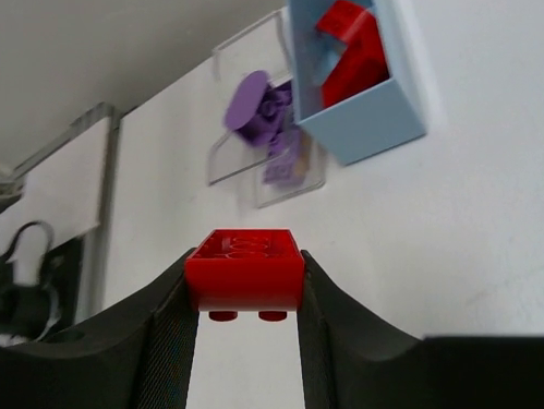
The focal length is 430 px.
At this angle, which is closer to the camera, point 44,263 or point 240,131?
point 240,131

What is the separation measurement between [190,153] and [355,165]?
22.2cm

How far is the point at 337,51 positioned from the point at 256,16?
0.707ft

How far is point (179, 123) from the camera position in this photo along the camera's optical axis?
1.757ft

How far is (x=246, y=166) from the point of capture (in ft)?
1.417

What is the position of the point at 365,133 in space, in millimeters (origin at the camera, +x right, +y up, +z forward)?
(70, 53, 319)

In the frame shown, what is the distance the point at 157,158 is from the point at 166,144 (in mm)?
21

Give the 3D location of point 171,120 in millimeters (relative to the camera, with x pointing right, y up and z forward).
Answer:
(-129, 108, 550)

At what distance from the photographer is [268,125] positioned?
0.380m

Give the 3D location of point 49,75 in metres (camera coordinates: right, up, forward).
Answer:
(-0.328, 0.189, 0.624)

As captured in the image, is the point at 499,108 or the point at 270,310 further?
the point at 499,108

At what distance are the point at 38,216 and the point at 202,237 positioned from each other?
375 millimetres

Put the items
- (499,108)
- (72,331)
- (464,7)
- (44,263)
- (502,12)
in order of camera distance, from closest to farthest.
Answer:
(72,331)
(499,108)
(502,12)
(464,7)
(44,263)

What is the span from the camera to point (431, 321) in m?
0.273

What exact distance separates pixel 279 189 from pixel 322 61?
0.407ft

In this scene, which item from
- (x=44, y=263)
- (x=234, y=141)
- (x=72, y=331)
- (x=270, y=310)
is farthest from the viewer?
(x=44, y=263)

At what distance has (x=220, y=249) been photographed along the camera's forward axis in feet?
0.489

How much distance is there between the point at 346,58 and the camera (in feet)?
1.130

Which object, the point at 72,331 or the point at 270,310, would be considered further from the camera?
the point at 270,310

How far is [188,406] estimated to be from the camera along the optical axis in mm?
361

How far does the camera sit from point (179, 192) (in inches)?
18.96

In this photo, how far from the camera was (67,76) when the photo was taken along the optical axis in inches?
24.76

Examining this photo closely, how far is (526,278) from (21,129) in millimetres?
759
